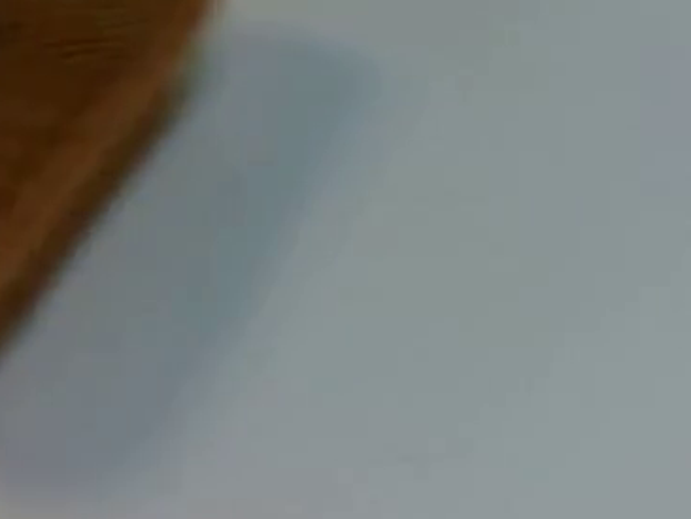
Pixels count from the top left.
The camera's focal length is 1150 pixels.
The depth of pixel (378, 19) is 67.0 cm.
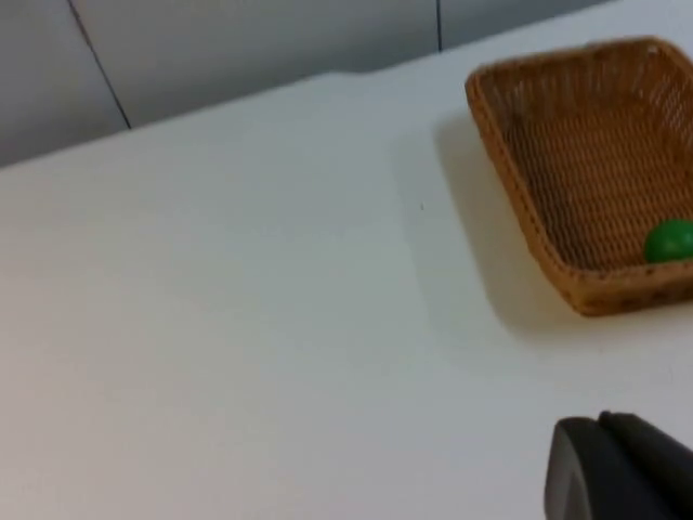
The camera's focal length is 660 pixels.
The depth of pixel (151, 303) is 57.9 cm.
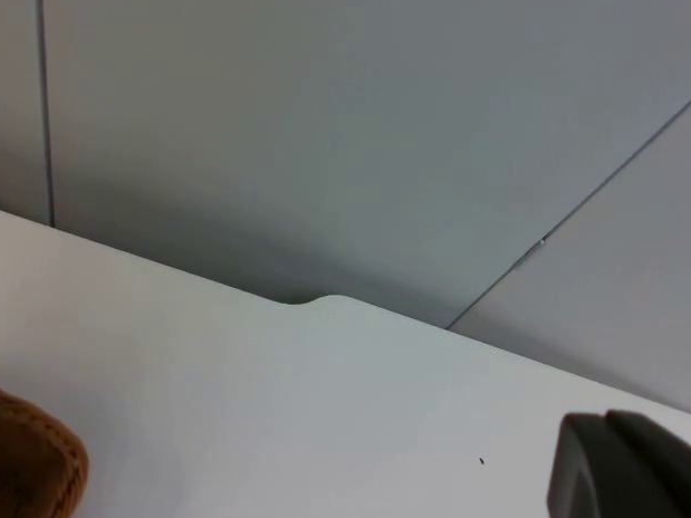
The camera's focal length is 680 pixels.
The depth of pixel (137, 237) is 69.0 cm.
